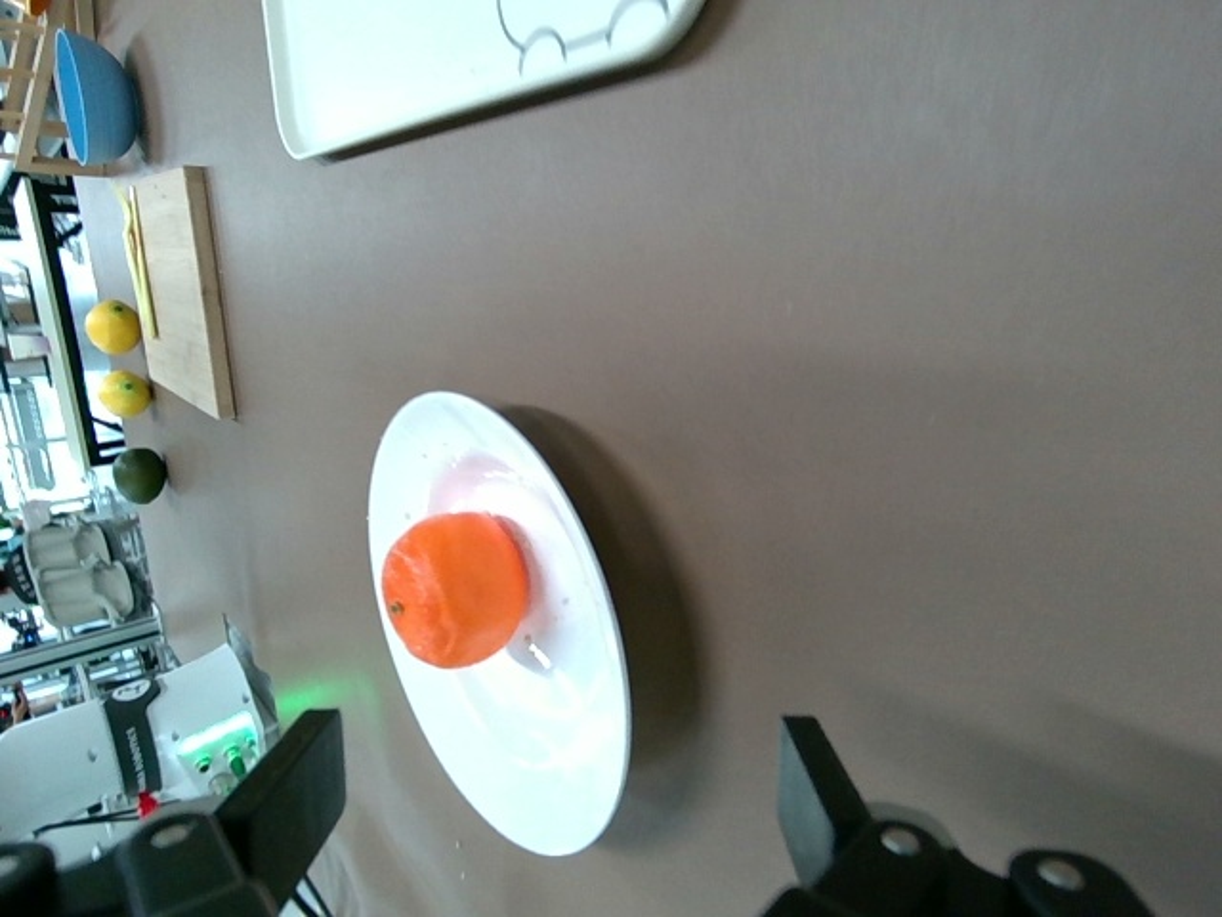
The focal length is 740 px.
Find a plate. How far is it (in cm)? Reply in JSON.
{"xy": [527, 730], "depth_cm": 38.0}
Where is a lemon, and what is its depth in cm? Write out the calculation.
Pixel: (111, 323)
Edges: (112, 300), (112, 354)
Span in pixels = 354 - 300 = 54 px
Real span: about 7.5 cm
Depth = focal length * real span / span in pixels = 740 * 7.5 / 54 = 102.8 cm
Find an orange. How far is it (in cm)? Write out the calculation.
Pixel: (455, 583)
Edges: (424, 523), (489, 654)
Span in pixels = sqrt((489 - 424)^2 + (654 - 523)^2) = 146 px
Real span: about 7.0 cm
Depth = focal length * real span / span in pixels = 740 * 7.0 / 146 = 35.5 cm
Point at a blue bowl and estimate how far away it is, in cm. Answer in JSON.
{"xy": [100, 106], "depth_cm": 77.7}
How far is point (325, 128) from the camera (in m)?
0.446
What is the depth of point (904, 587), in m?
0.221
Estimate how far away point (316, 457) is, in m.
0.587
